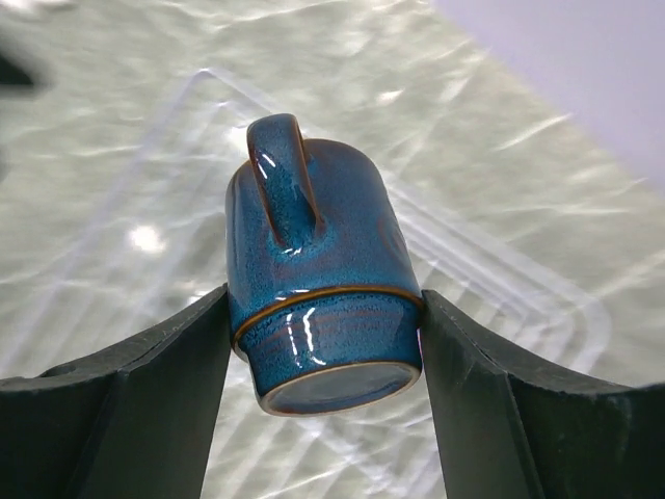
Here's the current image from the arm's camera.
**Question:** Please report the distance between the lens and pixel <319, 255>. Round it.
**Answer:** 11cm.

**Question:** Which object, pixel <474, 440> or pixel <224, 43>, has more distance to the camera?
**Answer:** Pixel <224, 43>.

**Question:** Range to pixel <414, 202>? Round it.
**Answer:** 36cm.

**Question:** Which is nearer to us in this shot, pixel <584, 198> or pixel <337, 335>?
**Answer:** Pixel <337, 335>.

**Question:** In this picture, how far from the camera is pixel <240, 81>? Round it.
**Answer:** 40cm.

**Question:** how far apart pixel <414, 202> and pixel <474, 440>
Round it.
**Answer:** 29cm.

